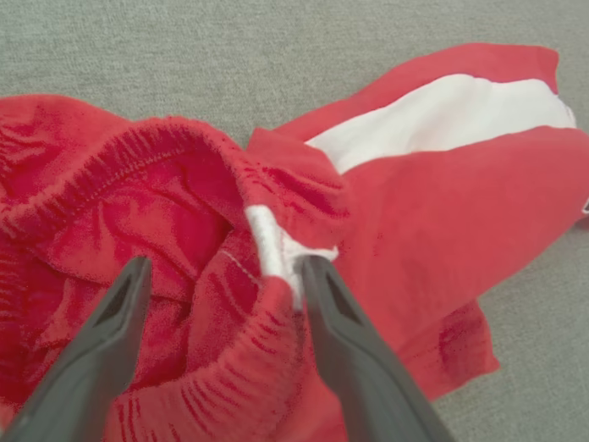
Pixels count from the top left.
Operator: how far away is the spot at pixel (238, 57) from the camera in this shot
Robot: 8.1 inches
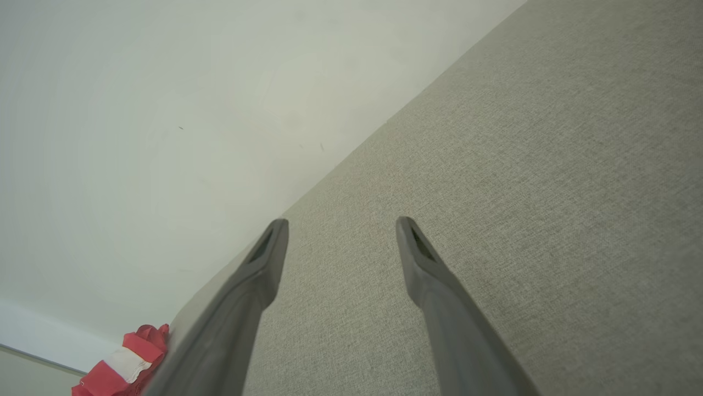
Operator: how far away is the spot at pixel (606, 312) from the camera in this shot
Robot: 4.9 inches
